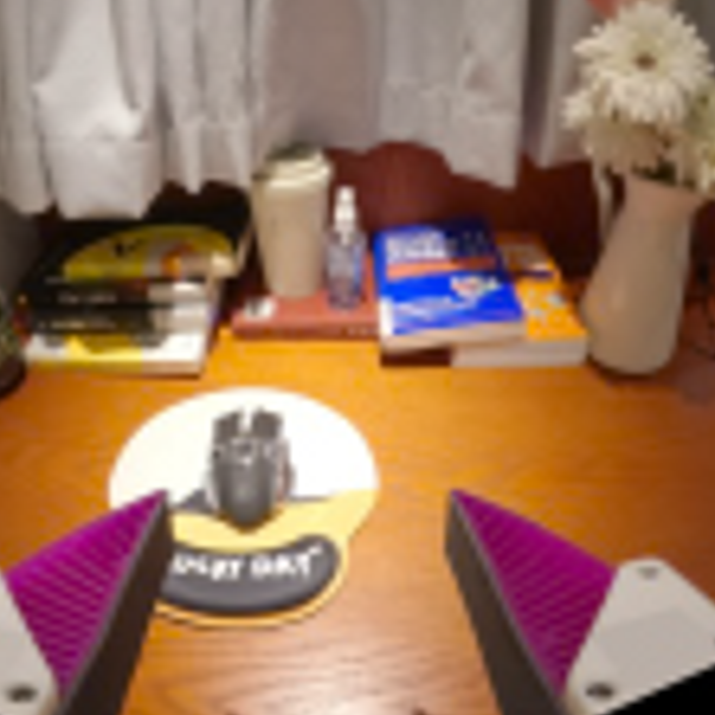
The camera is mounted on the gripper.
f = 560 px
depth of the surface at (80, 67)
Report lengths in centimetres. 38.5 cm
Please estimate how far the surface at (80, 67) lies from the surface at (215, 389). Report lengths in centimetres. 33.7 cm
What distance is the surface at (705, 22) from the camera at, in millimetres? 508 mm
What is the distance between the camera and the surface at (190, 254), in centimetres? 58.1 cm
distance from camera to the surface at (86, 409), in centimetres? 53.4 cm
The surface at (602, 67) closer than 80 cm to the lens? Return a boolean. true
